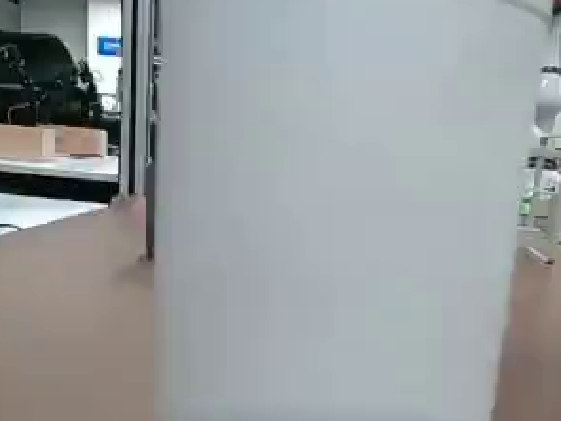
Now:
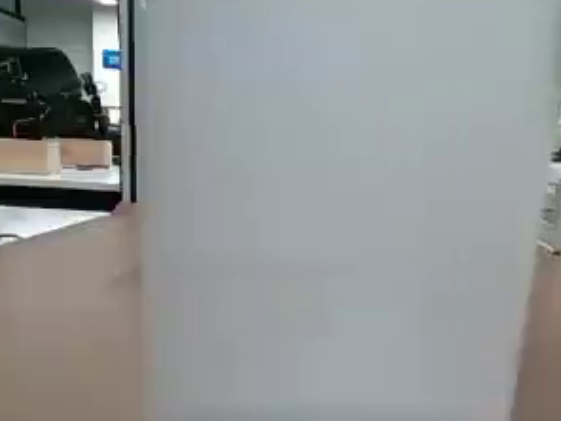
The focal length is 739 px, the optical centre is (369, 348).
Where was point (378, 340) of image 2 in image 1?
[423, 375]
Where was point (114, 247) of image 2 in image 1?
[112, 241]
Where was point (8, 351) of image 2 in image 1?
[15, 345]
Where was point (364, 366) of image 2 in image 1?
[410, 398]
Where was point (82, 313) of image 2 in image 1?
[85, 309]
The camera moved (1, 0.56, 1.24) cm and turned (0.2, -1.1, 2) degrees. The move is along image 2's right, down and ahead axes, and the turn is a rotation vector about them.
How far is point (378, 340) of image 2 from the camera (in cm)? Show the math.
Match in image 1: (423, 375)
Lens distortion: small
Corrected for the turn = (423, 375) rotated by (-0.2, 1.1, -2) degrees = (438, 375)
Parallax in x = 438 - 378 = 60 px
Pixels from centre = 438 - 369 = 69 px
Depth = (focal length * move right - pixels from centre * move ahead) / parallax = (739 * 1 - 69 * 1.24) / 60 = (739 - 85.56) / 60 = 653.44 / 60 = 10.9 cm
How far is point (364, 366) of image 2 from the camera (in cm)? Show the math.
Match in image 1: (410, 398)
Lens distortion: small
Corrected for the turn = (410, 398) rotated by (-0.2, 1.1, -2) degrees = (426, 399)
Parallax in x = 426 - 364 = 62 px
Pixels from centre = 426 - 369 = 57 px
Depth = (focal length * move right - pixels from centre * move ahead) / parallax = (739 * 1 - 57 * 1.24) / 62 = (739 - 70.68) / 62 = 668.32 / 62 = 10.8 cm
